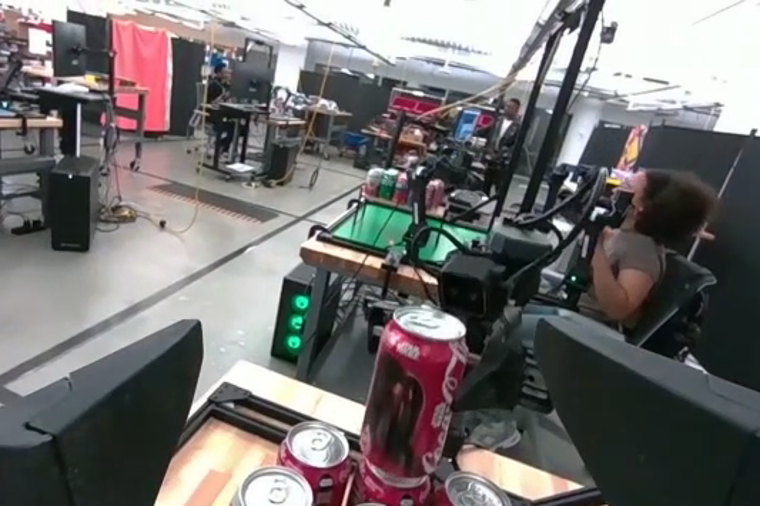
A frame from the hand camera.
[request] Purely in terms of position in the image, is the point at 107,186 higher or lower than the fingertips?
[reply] higher
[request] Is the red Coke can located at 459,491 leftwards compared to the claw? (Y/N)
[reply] N
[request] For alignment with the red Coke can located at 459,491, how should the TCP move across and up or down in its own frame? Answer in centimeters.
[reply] right: 9.4 and down: 24.7
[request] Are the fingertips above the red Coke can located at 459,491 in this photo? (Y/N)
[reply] Y
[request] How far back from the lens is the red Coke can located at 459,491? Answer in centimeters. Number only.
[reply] 37.2
